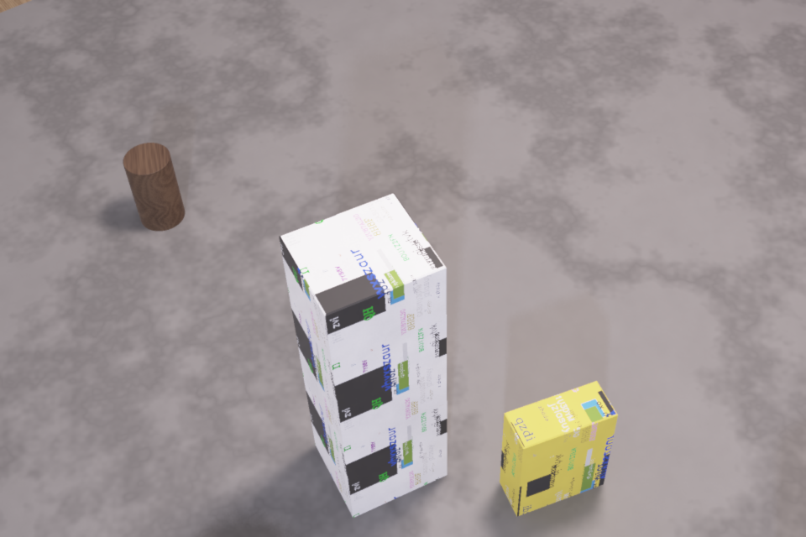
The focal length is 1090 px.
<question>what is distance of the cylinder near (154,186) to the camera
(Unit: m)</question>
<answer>around 0.896 metres</answer>
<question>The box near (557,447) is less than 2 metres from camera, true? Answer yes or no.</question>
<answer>yes</answer>
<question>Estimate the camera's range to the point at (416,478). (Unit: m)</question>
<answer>around 0.754 metres</answer>
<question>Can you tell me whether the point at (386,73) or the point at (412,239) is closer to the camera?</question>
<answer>the point at (412,239)</answer>
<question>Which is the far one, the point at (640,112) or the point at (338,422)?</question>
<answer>the point at (640,112)</answer>
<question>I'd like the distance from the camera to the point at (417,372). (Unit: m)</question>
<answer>around 0.662 metres</answer>
